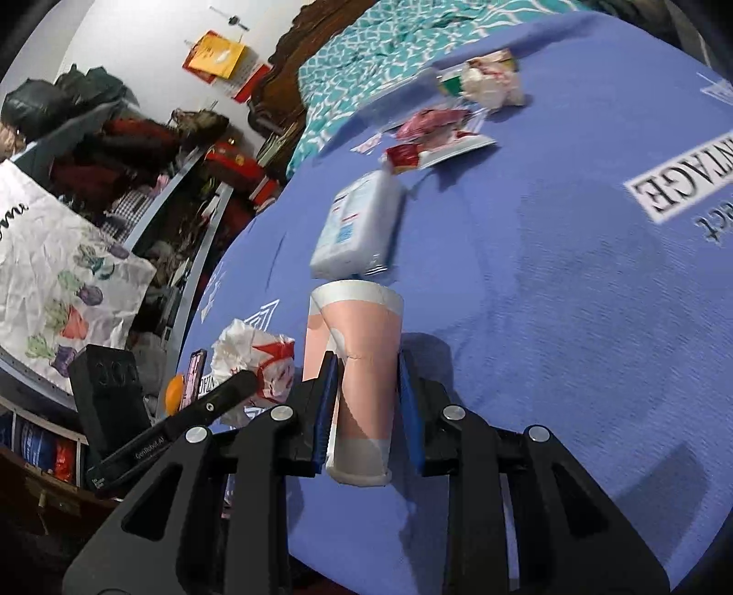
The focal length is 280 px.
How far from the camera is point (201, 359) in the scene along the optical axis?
1.487ft

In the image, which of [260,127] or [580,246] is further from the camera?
[260,127]

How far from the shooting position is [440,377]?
0.147 meters

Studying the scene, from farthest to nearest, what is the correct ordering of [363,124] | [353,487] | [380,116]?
[363,124], [380,116], [353,487]

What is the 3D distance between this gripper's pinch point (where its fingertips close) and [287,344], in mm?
89

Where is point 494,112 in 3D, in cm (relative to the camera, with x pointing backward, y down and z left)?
(-22.6, -18.9, -13.3)

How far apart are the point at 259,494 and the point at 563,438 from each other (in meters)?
0.118

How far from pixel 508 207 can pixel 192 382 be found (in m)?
0.555

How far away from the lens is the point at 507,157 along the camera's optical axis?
186 mm

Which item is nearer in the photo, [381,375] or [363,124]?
[381,375]

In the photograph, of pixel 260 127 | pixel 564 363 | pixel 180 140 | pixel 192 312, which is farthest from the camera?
pixel 260 127

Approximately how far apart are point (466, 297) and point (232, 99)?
7.871 feet

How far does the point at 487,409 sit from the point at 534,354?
0.035 m

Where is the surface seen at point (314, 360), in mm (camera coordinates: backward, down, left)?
(-120, 29, 22)

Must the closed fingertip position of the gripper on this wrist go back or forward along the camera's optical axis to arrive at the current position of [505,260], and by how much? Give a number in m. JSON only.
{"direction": "forward", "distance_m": 0.022}

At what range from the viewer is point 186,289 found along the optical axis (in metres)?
1.101

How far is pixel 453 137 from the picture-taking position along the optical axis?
23.0 cm

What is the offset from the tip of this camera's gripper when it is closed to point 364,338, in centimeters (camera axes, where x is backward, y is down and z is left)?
(2.0, -1.9, 0.2)

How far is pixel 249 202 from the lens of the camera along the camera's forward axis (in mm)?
1952

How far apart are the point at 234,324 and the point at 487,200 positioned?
0.657ft

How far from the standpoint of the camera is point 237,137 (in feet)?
6.056

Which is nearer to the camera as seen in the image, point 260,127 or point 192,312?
point 192,312

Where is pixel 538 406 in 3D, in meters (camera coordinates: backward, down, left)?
(-0.104, 0.051, -0.079)

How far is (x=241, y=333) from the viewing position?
0.181m

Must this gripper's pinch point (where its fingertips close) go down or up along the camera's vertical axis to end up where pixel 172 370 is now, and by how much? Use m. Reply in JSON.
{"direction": "down", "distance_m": 0.245}

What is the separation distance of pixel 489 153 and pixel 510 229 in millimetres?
93

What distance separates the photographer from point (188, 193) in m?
1.579
